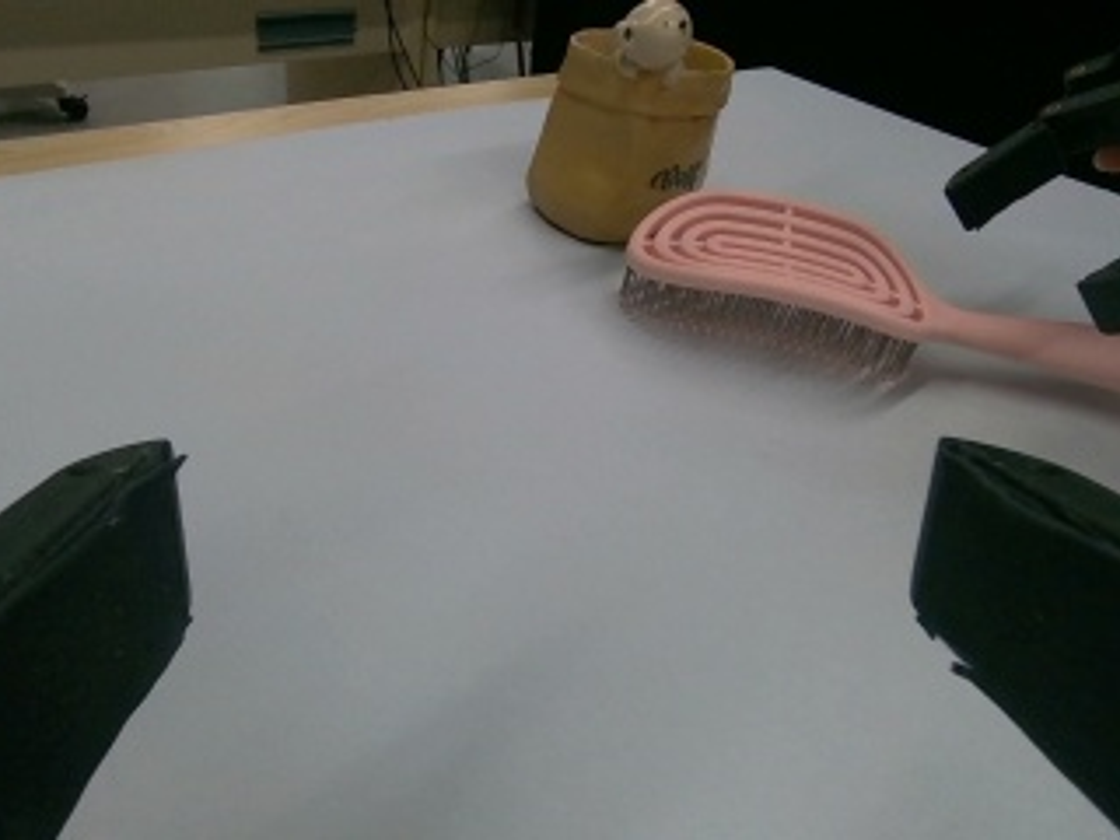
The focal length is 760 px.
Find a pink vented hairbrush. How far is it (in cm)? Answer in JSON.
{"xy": [761, 271], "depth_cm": 28.8}
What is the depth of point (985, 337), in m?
0.283
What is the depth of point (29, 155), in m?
0.374
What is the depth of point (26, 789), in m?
0.060
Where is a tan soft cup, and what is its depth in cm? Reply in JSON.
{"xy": [621, 155], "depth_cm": 32.5}
